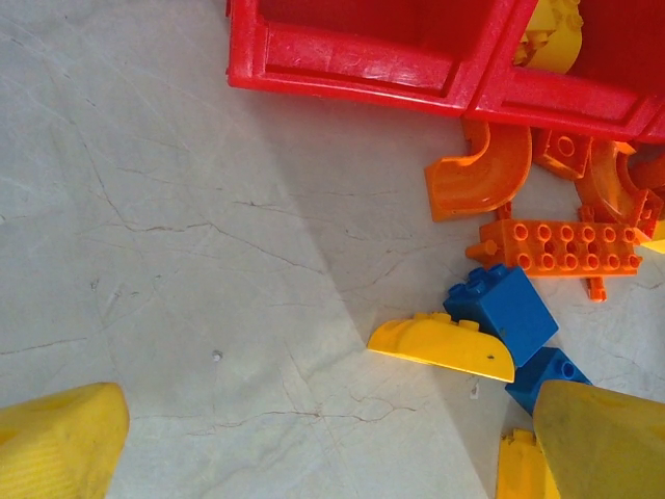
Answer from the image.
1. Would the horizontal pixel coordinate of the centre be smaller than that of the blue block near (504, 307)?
Yes
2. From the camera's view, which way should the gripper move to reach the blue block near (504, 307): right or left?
Right
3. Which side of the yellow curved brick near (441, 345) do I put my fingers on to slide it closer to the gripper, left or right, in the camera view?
Right
